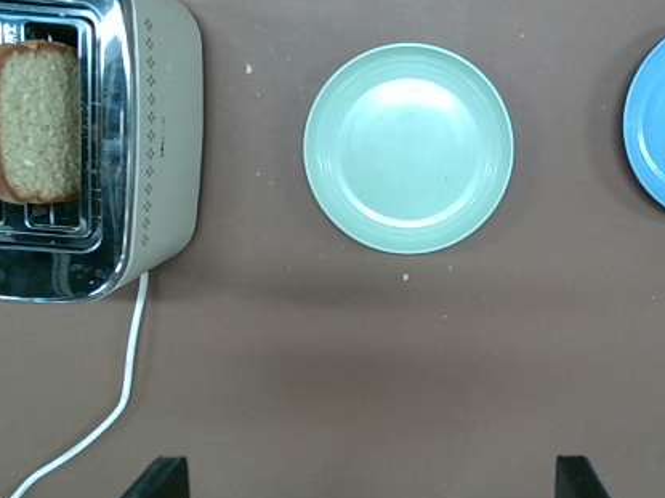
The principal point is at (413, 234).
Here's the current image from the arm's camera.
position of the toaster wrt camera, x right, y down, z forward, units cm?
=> (-19.7, -7.9, 48.2)
